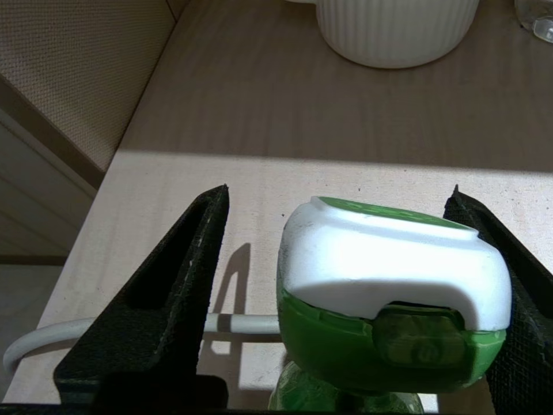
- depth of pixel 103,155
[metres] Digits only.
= 0.204
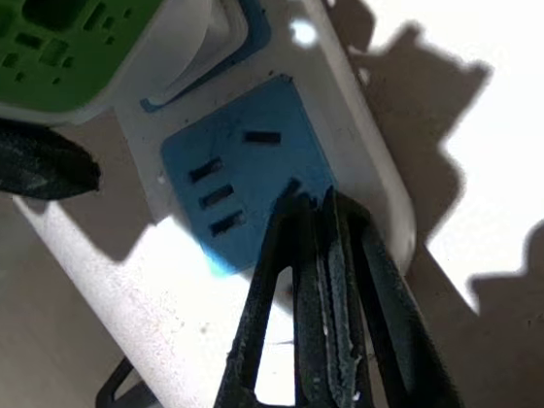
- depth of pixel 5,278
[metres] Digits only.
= 1.145
